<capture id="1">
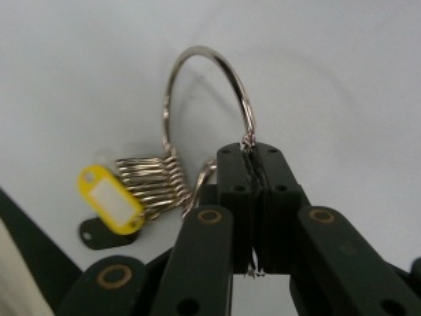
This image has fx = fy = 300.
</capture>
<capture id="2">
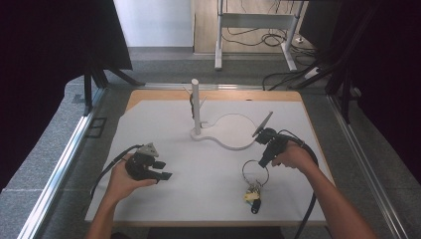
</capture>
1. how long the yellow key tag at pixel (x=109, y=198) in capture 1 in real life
About 2.0 inches.
